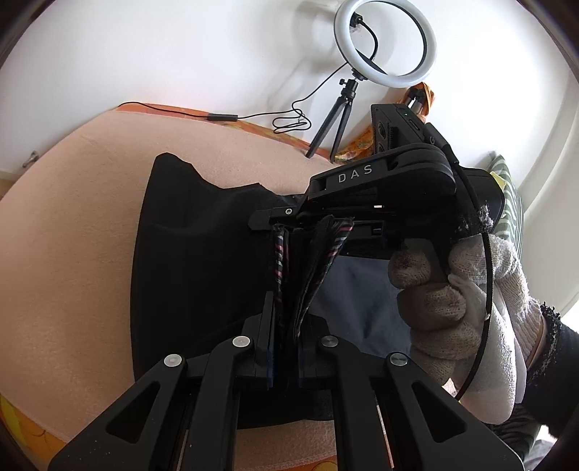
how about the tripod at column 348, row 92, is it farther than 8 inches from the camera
yes

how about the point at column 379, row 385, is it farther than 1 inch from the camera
yes

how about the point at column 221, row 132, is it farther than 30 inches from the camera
no

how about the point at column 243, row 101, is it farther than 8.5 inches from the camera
yes

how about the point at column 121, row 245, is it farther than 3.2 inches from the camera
yes

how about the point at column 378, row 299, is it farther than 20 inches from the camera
no

